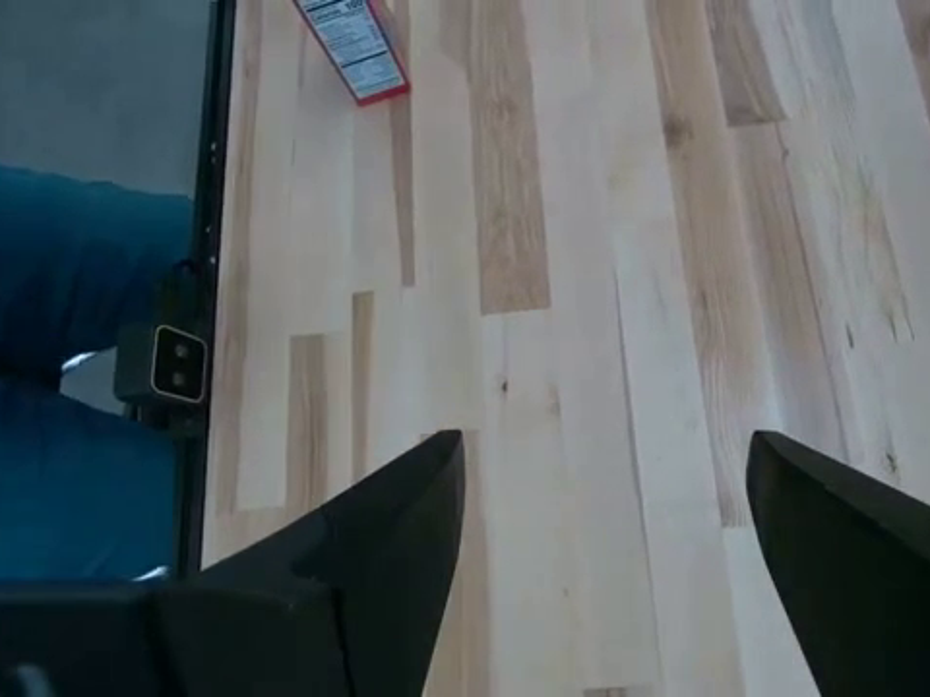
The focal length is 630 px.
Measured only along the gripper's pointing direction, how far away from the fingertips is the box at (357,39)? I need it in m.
0.356 m more.

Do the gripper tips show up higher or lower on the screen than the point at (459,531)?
In the camera image, the gripper tips appear higher than the point at (459,531).

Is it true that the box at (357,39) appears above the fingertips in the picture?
Yes.

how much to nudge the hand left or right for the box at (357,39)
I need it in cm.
Approximately 13.8 cm to the left.

